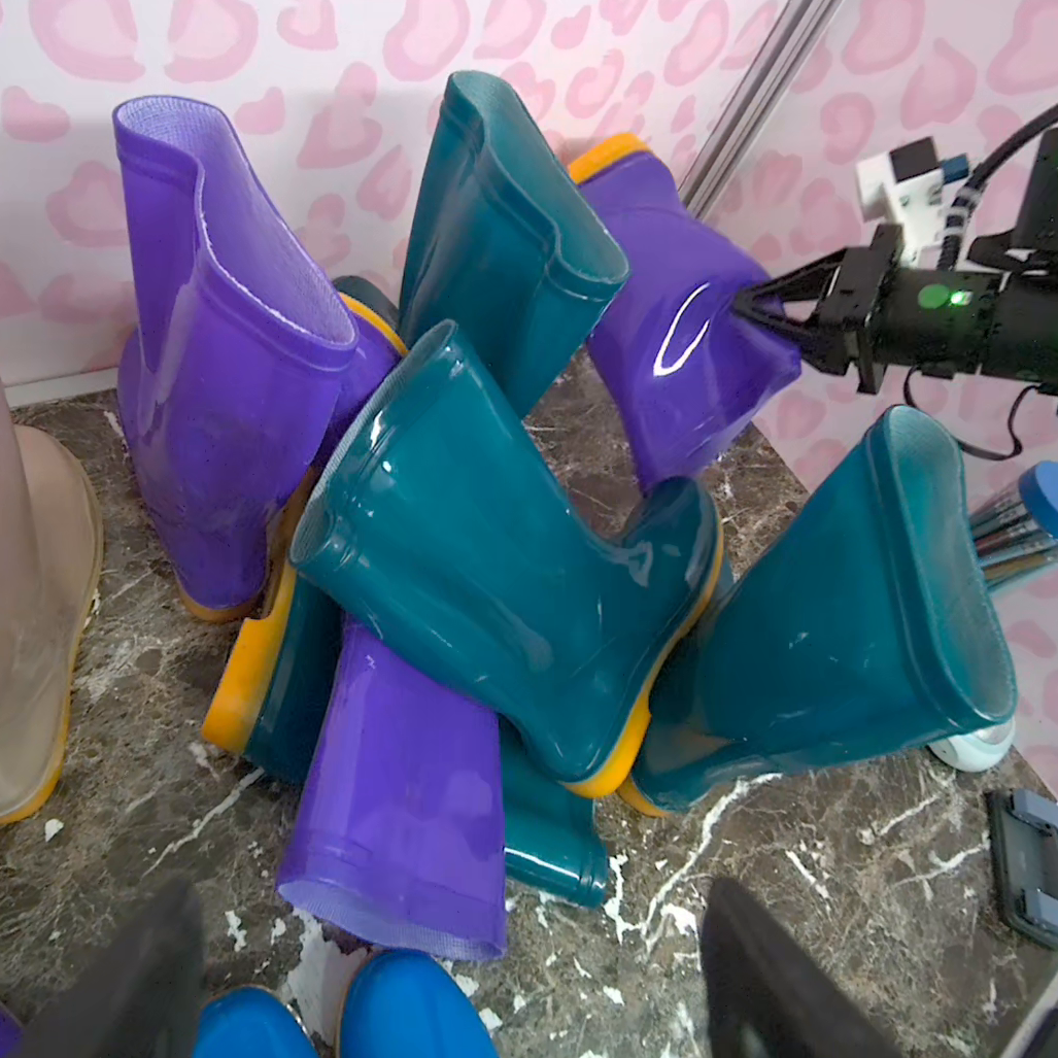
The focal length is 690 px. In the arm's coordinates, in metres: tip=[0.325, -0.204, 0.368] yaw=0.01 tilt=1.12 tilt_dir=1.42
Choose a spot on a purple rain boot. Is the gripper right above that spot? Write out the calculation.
Purple rain boot: at (241, 349)
Going straight down, the gripper lands at: (254, 1018)
Gap right in the image: about -0.056 m
Gap up in the image: about 0.210 m
Image right, in the arm's axes = (cos(yaw), sin(yaw)) = (cos(0.01), sin(0.01)) = (1.000, 0.010)
Image up, in the arm's axes = (-sin(yaw), cos(yaw)) = (-0.010, 1.000)
Move = gap right * image right + gap up * image up = -0.056 * (1.000, 0.010) + 0.210 * (-0.010, 1.000) = (-0.058, 0.209) m
Target = tip + move = (0.325, -0.204) + (-0.058, 0.209) = (0.267, 0.005) m
Distance to move = sqrt((-0.058)^2 + 0.209^2) = 0.217 m
Lined up (within 0.02 m)? 0.217 >= 0.02, so no
